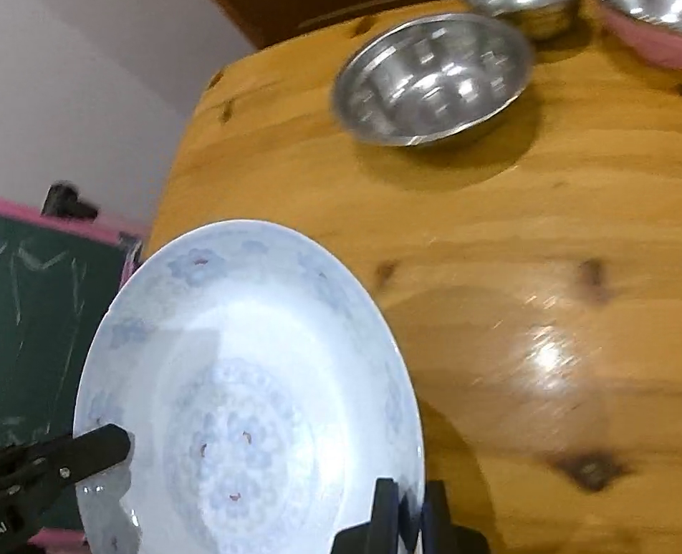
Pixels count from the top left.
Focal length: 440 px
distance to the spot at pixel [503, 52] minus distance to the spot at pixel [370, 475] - 16.4 cm
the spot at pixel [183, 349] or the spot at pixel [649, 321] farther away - the spot at pixel [649, 321]
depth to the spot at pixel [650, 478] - 17.7 cm
